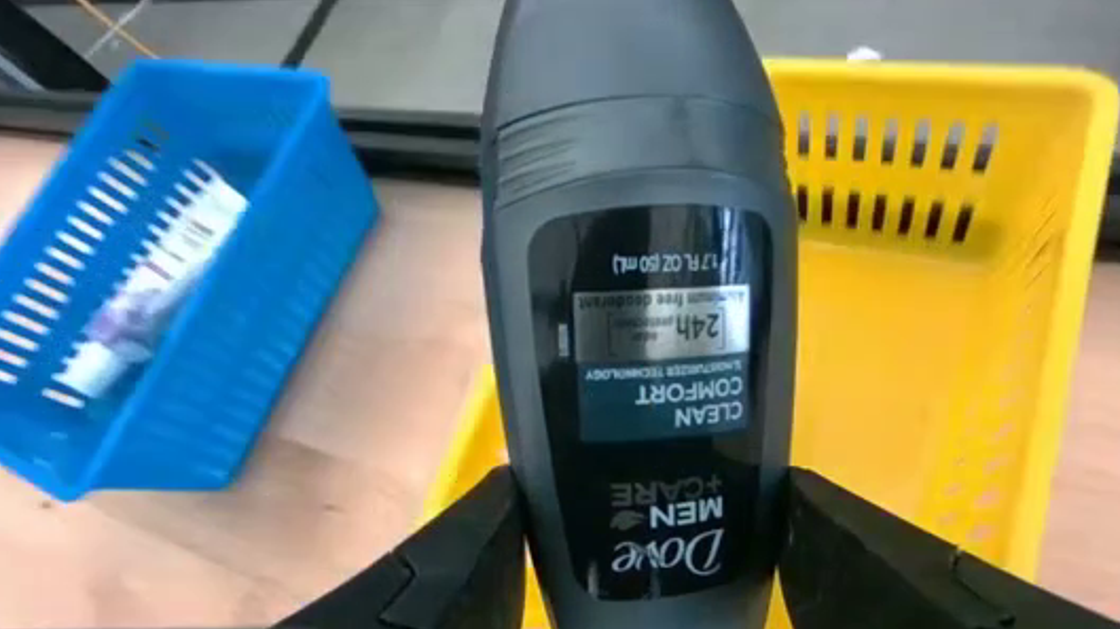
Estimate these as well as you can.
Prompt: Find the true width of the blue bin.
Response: 12 cm

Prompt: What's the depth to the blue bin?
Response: 28 cm

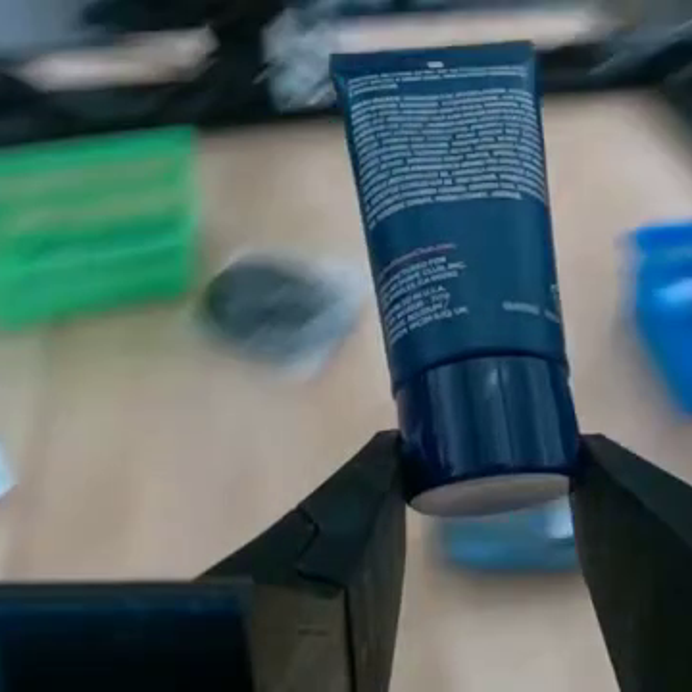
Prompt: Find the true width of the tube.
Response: 3 cm

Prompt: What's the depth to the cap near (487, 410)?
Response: 9 cm

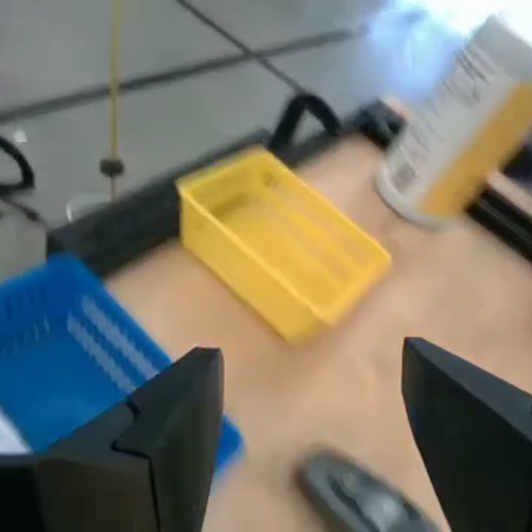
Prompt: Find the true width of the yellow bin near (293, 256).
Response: 16 cm

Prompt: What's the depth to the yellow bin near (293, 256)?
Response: 44 cm

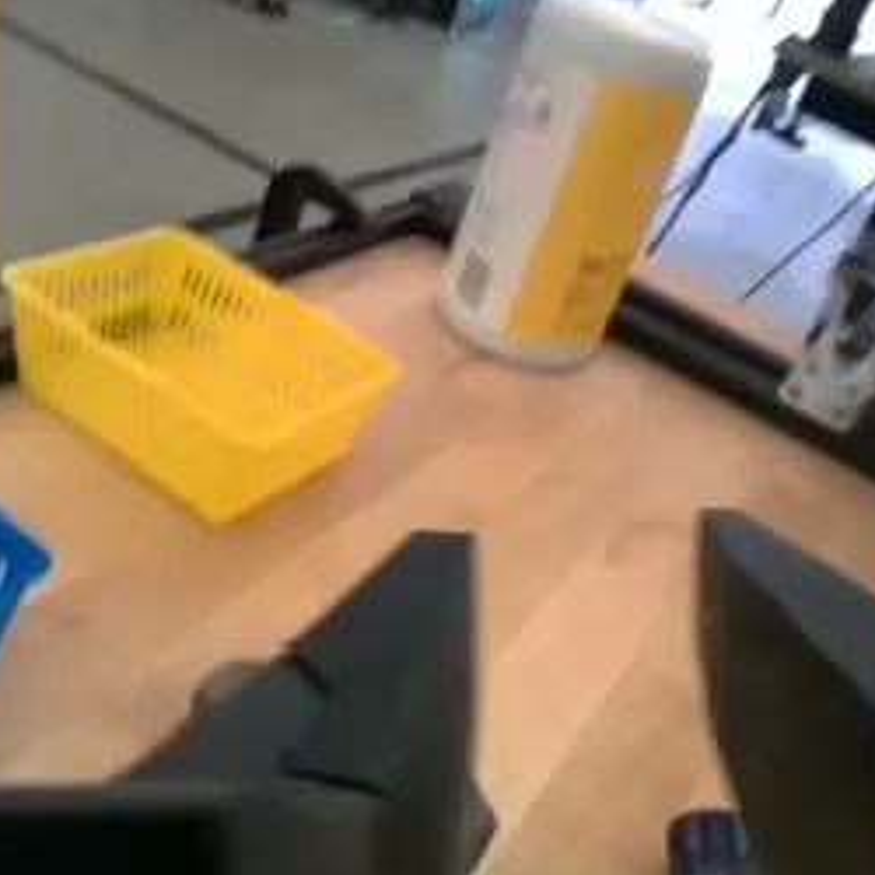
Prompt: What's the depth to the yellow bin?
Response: 58 cm

